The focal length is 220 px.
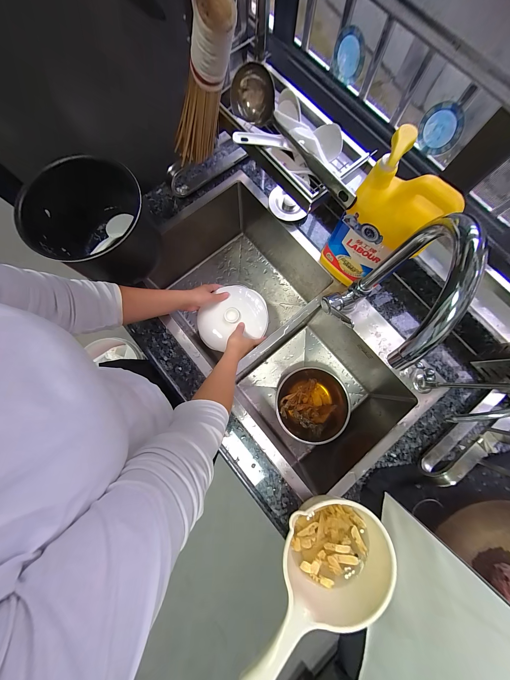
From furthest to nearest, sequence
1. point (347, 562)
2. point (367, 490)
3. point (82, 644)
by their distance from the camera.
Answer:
point (367, 490) → point (347, 562) → point (82, 644)

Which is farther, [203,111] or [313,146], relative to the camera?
[313,146]

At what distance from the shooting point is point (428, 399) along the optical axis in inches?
19.61

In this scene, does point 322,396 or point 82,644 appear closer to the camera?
point 82,644

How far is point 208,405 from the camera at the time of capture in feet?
0.990

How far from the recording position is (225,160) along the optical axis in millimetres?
599

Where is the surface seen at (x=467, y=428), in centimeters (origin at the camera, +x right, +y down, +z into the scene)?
(44.6, 18.5, 46.6)

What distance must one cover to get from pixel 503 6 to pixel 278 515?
0.985 meters

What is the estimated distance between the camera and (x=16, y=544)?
0.114 m

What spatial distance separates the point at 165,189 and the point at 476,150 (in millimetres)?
646

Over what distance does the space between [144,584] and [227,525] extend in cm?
159.2

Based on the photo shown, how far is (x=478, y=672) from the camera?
30.1cm

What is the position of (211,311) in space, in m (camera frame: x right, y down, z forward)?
(-0.121, -0.079, 0.612)

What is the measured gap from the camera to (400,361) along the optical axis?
0.241m

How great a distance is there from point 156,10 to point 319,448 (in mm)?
854

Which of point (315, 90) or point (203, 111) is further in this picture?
point (315, 90)

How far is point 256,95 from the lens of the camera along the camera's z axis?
1.371 feet

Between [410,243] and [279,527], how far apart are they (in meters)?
0.551

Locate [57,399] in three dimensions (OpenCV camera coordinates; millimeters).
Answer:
(-149, 45, 168)

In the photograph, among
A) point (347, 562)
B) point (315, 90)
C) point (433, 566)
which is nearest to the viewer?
point (433, 566)

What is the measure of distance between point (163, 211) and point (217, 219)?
0.160 meters

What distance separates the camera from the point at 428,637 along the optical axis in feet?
1.137

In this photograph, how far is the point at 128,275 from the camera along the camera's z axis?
0.505m
